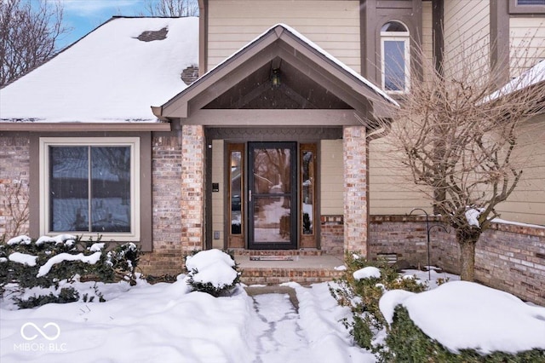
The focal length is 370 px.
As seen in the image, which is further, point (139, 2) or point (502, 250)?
point (139, 2)

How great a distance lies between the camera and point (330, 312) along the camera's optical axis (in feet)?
16.7

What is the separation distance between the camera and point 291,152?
8.59 m

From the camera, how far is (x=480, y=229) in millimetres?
4793

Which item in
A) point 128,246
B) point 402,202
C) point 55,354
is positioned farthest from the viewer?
point 402,202

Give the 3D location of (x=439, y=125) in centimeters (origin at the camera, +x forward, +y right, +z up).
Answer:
(446, 201, 67)

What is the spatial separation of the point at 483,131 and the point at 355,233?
281cm

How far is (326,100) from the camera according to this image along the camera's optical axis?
704 cm

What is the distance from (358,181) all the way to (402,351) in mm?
3943

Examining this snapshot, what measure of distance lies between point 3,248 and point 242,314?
11.3 ft

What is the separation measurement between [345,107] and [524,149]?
2955mm

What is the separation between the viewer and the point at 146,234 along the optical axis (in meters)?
6.95

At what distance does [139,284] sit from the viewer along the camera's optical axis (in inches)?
246

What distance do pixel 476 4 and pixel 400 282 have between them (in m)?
6.29

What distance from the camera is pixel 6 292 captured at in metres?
5.66

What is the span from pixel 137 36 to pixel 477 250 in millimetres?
9323

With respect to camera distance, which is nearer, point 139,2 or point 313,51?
point 313,51

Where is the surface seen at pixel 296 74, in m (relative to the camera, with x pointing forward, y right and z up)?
(6.66, 0.43, 1.91)

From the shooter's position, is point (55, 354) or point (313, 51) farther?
point (313, 51)

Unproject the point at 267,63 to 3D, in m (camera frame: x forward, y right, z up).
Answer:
(6.35, -0.08, 2.01)

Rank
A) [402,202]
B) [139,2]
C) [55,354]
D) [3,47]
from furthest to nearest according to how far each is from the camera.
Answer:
[139,2] → [3,47] → [402,202] → [55,354]

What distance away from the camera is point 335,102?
7004 mm

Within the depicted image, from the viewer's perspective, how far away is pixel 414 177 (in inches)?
187
